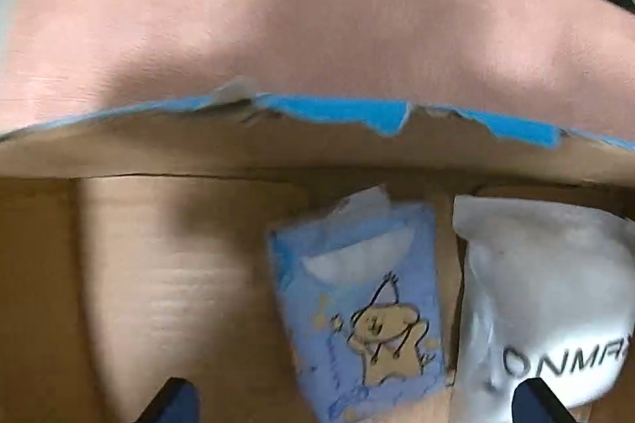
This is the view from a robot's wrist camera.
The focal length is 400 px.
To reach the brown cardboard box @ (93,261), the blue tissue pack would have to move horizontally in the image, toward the left.
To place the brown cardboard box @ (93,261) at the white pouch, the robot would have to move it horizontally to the right in the image.
